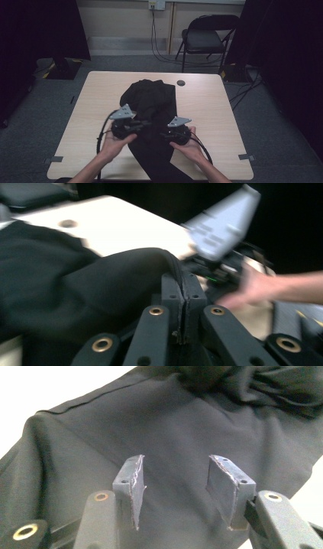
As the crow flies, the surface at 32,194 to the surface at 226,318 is 134 centimetres.
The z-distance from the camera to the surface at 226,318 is 7 centimetres.
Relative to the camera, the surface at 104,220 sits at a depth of 47 centimetres.
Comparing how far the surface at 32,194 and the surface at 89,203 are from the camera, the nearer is the surface at 89,203.
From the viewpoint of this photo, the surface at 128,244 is 41 centimetres away.
